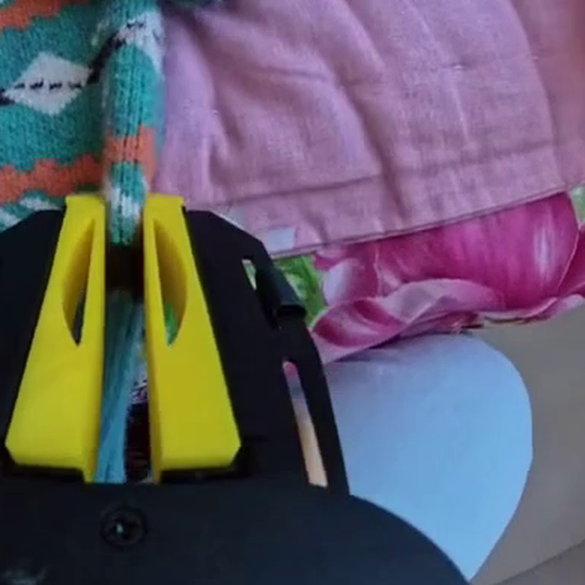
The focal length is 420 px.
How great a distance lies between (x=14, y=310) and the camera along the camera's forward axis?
0.070 meters

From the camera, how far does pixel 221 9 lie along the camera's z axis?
136 millimetres

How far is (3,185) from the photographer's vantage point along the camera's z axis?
128 millimetres

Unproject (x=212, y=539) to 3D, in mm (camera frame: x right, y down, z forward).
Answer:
(-8, 32, 52)

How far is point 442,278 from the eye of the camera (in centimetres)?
16.6

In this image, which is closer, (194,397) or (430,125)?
(194,397)

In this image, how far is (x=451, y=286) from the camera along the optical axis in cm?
16.8

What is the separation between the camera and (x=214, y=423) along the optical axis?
0.069 meters

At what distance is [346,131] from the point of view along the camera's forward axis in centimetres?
14.6

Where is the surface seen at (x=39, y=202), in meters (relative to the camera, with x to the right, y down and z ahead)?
(-0.090, -0.031, 0.132)

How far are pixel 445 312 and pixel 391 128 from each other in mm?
75

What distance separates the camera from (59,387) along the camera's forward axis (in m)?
0.064

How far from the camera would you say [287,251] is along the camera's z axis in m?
0.155

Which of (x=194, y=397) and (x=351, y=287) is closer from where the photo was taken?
(x=194, y=397)

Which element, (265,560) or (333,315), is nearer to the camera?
(265,560)

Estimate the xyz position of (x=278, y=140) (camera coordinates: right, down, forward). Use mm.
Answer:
(-3, -52, 145)

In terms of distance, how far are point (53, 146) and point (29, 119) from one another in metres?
0.016

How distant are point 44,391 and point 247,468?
36 millimetres

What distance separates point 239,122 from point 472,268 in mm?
105

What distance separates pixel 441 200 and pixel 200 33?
10.8 cm
